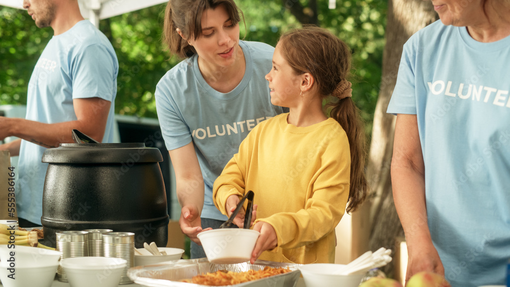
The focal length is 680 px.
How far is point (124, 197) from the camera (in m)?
1.870
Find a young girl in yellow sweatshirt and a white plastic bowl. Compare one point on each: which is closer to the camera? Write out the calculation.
Young girl in yellow sweatshirt: at (301, 153), depth ~ 208.2 cm
White plastic bowl: at (228, 244), depth ~ 160.1 cm
Comparison: 160.1 < 208.2
Answer: white plastic bowl
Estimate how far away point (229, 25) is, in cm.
225.5
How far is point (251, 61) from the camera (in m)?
2.397
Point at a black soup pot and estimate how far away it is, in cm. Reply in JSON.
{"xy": [105, 191], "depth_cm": 185.0}
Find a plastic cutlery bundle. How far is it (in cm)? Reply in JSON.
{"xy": [366, 262], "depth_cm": 152.8}
